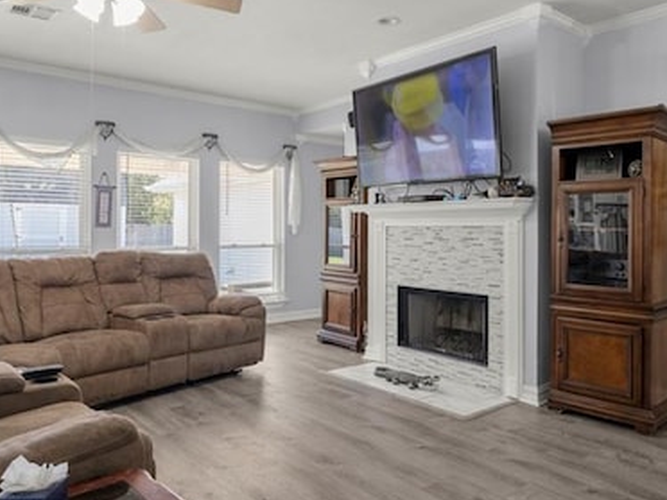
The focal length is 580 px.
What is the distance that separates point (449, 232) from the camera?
15.5 ft

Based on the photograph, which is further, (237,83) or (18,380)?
(237,83)

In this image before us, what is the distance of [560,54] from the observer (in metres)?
4.21

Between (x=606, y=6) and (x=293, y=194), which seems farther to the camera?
(x=293, y=194)

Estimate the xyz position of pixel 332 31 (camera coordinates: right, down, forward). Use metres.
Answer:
(0.01, -1.74, 4.75)

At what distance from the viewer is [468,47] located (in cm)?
462

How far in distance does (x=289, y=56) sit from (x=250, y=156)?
2.24 m

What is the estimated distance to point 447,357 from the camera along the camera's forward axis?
188 inches

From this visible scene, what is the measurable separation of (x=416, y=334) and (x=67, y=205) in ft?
12.5

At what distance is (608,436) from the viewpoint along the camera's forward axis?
3364 mm

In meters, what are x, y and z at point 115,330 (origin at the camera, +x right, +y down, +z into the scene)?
(-1.62, 0.61, 4.54)

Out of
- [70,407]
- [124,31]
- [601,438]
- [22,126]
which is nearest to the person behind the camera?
[70,407]

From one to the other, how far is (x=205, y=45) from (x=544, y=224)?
3249 mm

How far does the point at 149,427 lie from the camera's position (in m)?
3.77

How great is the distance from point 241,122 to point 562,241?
15.5 ft

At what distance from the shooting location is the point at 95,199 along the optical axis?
20.8ft

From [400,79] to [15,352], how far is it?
3358mm

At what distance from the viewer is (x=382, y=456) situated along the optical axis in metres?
3.17

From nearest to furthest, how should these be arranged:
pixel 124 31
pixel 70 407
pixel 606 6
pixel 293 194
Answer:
pixel 70 407 → pixel 606 6 → pixel 124 31 → pixel 293 194

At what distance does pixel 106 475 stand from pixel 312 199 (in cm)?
636

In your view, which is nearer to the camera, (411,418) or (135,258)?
(411,418)

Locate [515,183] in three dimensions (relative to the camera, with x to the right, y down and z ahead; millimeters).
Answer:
(1331, -483, 4168)

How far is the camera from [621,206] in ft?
11.8
